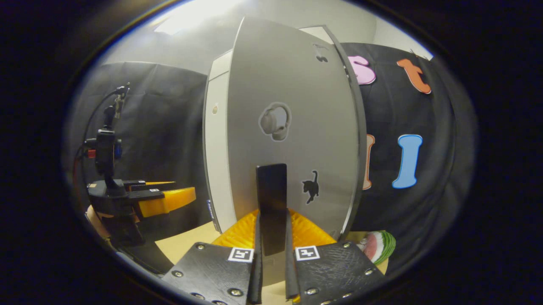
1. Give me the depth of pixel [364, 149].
19.1 centimeters or so.
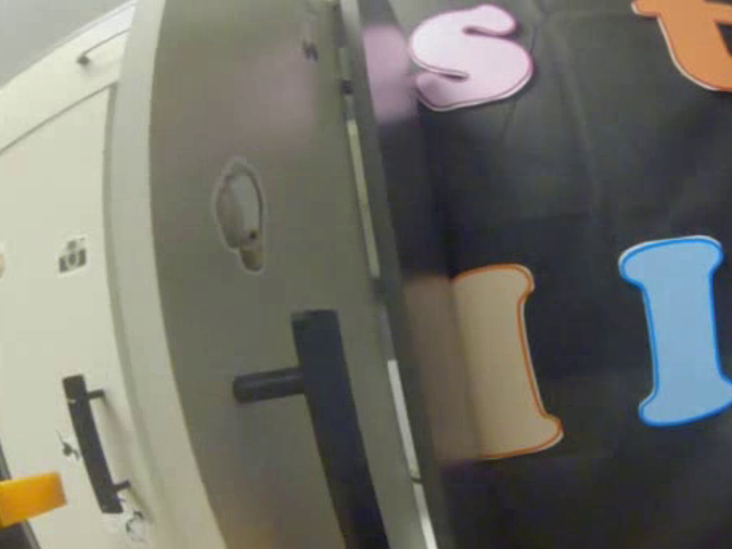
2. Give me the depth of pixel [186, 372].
13.6 centimeters or so.
